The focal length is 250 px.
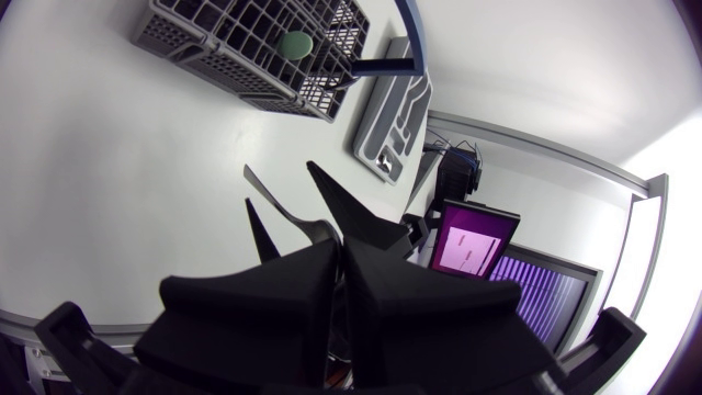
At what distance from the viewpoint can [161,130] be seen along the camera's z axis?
0.699ft

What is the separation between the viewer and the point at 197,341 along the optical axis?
37 mm

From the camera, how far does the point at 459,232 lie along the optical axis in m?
1.294

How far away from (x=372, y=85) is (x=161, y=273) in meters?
0.544

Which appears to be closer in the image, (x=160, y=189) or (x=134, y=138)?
(x=134, y=138)

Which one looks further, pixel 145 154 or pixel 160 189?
pixel 160 189

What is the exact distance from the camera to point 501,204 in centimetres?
188.3

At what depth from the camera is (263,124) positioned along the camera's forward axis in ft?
1.087

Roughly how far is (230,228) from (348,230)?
0.237m

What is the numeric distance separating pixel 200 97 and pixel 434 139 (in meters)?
1.507

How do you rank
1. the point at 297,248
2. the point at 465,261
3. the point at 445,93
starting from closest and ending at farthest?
the point at 297,248 < the point at 445,93 < the point at 465,261

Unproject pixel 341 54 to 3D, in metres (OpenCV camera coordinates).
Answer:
(0.001, -0.133, 0.241)

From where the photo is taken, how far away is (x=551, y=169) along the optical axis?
143.3 centimetres

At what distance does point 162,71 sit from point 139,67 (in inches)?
1.12

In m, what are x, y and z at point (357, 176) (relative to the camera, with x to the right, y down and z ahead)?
(0.039, -0.007, 0.592)

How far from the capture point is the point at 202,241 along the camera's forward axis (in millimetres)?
289

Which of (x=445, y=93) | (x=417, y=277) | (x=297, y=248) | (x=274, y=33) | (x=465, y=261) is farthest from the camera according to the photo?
(x=465, y=261)

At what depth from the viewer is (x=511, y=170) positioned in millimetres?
1866

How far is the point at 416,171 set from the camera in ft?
3.303

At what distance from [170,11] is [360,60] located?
20.7 centimetres

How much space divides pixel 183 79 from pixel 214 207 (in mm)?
167

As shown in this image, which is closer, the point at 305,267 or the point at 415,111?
the point at 305,267

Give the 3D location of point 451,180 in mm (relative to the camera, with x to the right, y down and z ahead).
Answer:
(649, 9, 1360)
